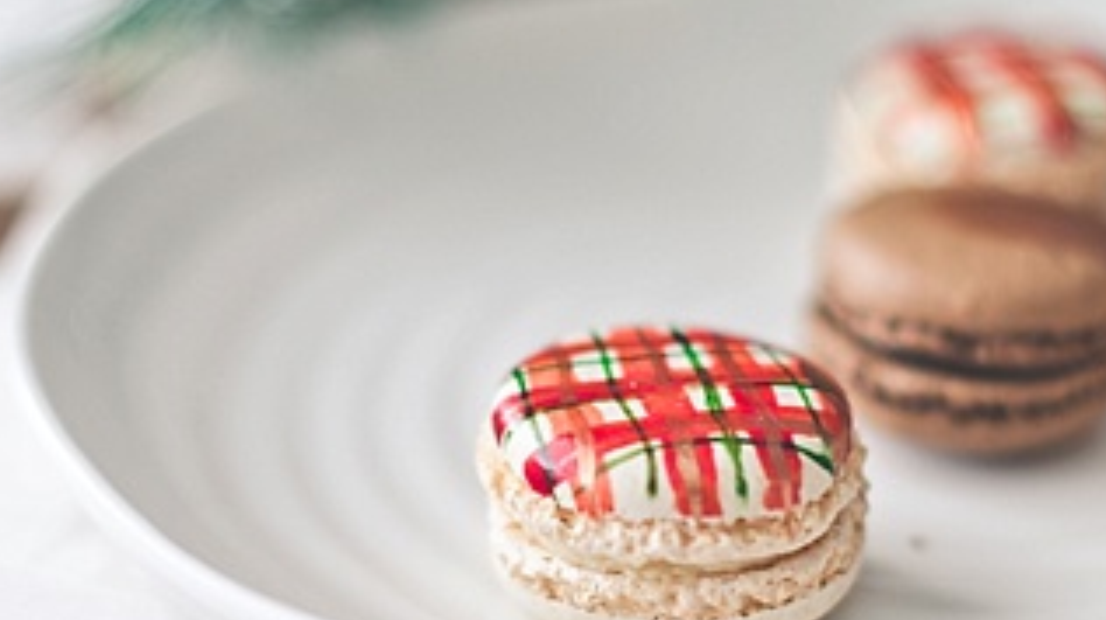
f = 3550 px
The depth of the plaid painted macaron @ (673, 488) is 41.8 cm.
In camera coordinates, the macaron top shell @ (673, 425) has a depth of 42.3 cm.
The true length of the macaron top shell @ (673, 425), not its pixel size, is 4.3 cm.
